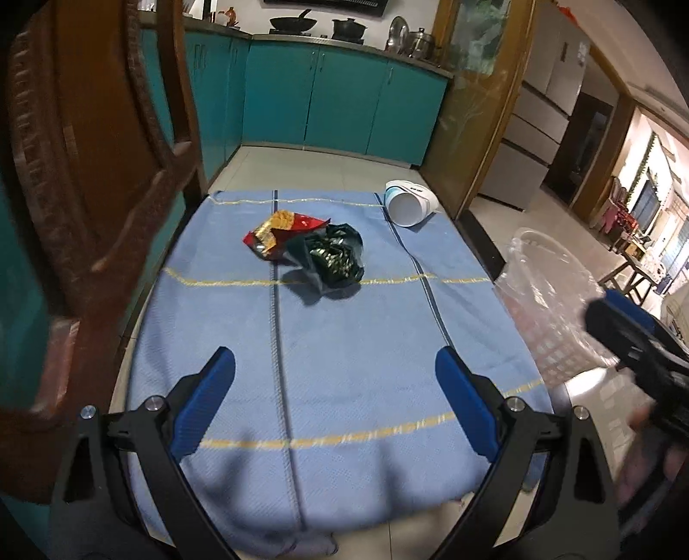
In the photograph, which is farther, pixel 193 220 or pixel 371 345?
pixel 193 220

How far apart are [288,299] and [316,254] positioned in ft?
0.16

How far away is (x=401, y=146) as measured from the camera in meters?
1.62

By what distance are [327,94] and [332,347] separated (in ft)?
5.37

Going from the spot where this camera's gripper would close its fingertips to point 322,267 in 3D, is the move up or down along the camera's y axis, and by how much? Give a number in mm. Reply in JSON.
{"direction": "up", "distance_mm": 45}

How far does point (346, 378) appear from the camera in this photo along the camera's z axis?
0.657 ft

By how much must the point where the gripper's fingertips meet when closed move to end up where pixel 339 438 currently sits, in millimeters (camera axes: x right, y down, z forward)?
(4, 81, 35)

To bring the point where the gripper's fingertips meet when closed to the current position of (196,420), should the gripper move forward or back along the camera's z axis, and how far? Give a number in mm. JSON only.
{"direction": "back", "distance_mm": 62}

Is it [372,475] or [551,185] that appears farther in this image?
[551,185]

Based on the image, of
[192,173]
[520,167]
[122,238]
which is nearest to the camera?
[122,238]

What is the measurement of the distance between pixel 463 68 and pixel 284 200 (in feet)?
5.43

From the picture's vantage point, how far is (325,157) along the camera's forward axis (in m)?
1.59

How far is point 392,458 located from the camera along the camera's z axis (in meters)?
0.16

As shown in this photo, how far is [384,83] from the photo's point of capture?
50.86 inches

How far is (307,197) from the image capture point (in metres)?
0.38

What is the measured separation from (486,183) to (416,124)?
67.9 cm

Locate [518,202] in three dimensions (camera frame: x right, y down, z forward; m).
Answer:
(1.532, -0.629, 1.745)

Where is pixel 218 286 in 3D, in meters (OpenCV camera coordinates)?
(-0.111, 0.008, 0.239)

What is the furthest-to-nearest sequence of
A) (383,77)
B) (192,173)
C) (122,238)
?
(383,77)
(192,173)
(122,238)

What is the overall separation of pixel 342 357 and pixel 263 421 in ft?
0.28

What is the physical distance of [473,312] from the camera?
0.27 m

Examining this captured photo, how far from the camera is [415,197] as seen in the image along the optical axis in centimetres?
33.7

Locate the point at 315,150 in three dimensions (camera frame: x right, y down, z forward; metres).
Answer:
(-0.127, -0.857, 1.628)

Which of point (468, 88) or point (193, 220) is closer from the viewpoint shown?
point (193, 220)

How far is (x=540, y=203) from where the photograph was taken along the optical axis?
7.408 ft

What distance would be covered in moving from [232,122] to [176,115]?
124.8cm

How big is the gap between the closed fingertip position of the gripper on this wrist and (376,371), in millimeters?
95
